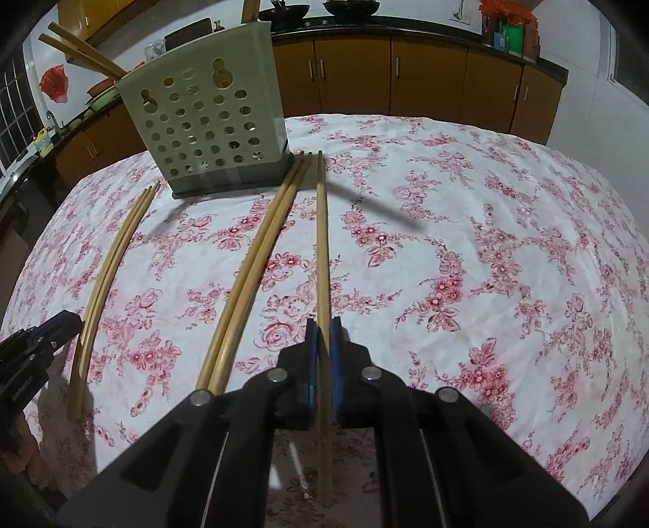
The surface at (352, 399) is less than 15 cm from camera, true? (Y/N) Y
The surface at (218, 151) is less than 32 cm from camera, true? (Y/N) Y
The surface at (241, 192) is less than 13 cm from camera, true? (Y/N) N
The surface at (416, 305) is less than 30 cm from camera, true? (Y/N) Y
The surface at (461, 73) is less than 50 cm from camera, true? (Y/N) N
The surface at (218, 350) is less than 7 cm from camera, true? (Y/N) N
